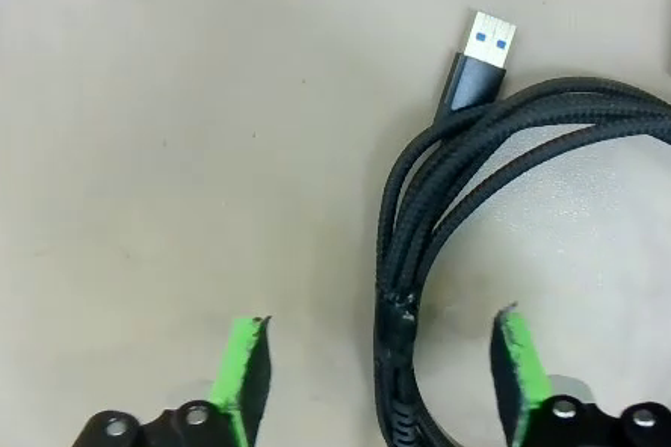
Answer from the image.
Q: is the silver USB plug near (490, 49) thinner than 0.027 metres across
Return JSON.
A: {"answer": true}
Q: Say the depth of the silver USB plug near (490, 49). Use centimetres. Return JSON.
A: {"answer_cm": 14.1}
